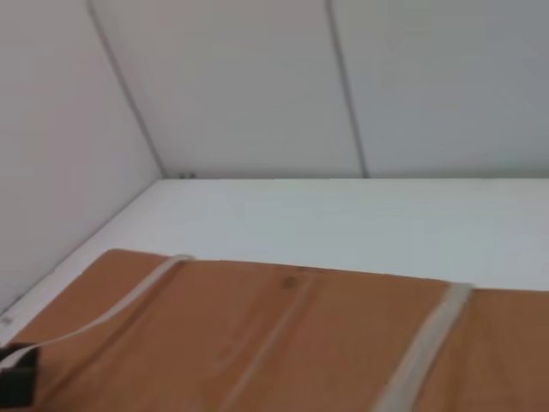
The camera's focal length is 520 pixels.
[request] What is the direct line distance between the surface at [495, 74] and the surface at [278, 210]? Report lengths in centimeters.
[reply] 33
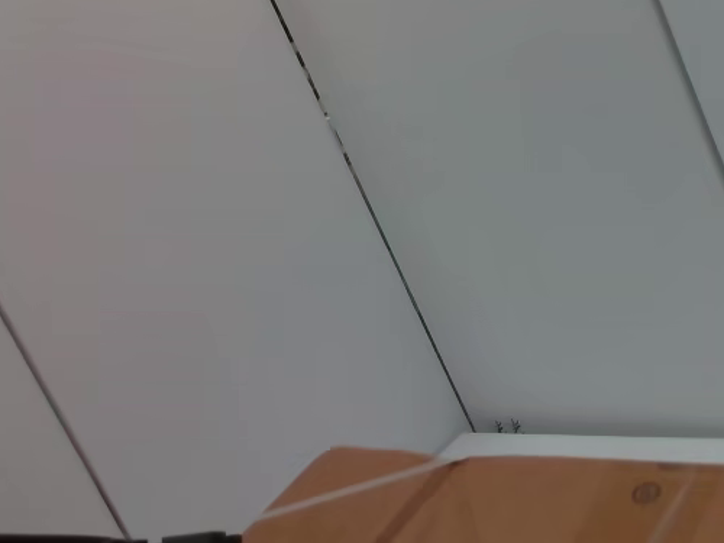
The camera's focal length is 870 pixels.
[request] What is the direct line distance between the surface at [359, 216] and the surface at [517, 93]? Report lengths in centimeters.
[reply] 26
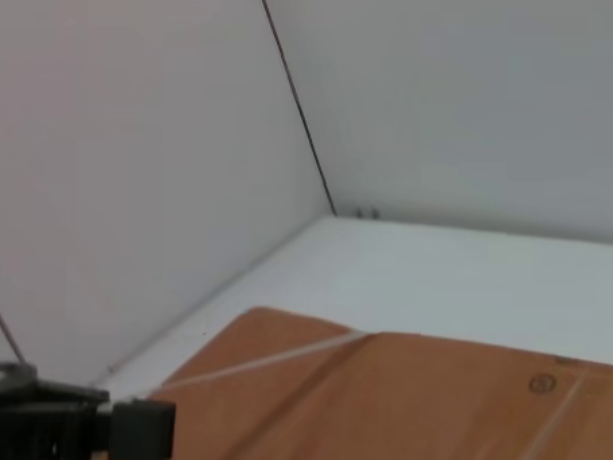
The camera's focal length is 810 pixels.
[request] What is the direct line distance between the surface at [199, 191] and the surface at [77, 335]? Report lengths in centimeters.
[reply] 19
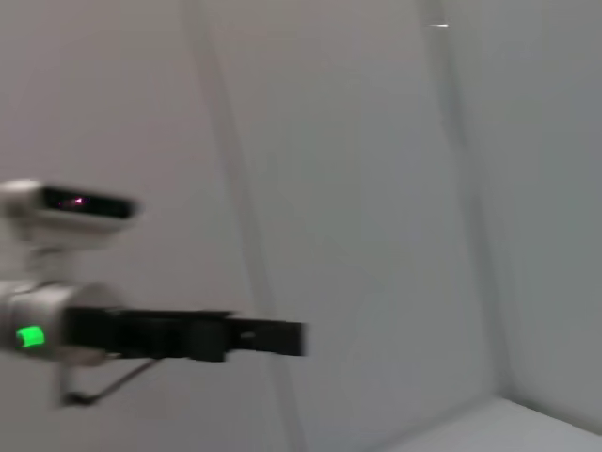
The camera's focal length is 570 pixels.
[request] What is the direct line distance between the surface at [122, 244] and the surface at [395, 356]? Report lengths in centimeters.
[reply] 40
